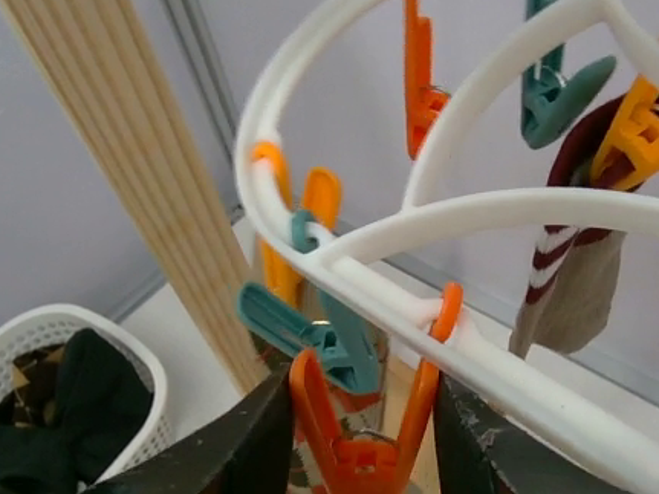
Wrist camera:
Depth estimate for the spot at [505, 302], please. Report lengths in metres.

The camera is 0.67 metres from the spot at [505, 302].

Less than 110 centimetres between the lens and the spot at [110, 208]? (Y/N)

Y

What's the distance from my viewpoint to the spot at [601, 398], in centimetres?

About 57 centimetres.

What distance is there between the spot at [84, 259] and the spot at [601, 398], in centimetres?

About 62 centimetres, straight-line.

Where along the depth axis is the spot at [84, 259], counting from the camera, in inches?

About 30 inches.

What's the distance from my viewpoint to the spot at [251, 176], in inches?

Close to 7 inches.

